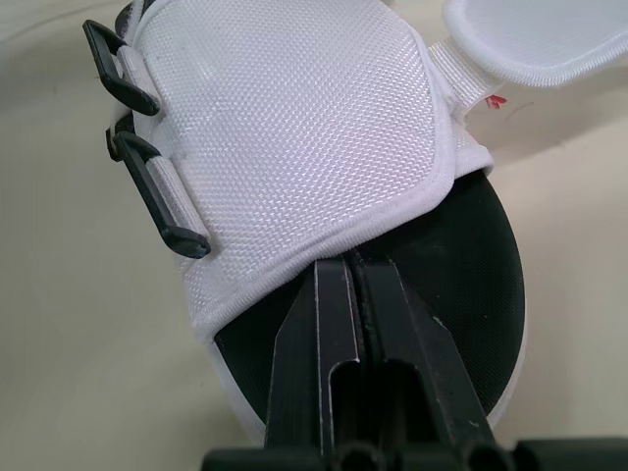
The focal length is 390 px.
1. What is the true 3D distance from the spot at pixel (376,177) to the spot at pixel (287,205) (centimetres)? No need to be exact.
Roughly 2 cm.
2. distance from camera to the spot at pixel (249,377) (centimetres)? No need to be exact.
It's 10 cm away.
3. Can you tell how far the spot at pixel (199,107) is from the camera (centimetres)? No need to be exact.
Close to 11 cm.
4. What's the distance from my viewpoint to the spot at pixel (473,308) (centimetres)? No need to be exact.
I'd say 10 cm.
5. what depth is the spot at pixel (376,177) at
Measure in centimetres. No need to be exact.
Maybe 10 cm.
